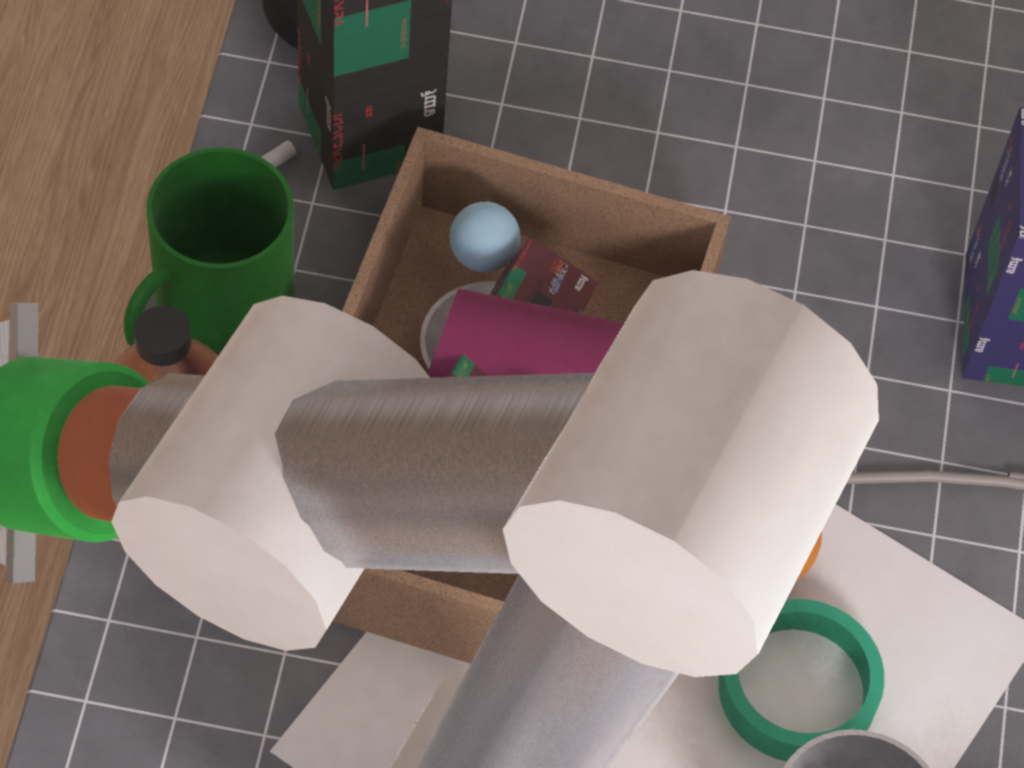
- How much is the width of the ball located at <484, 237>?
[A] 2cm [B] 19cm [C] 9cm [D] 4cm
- D
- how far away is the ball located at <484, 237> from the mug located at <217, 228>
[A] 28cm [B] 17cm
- B
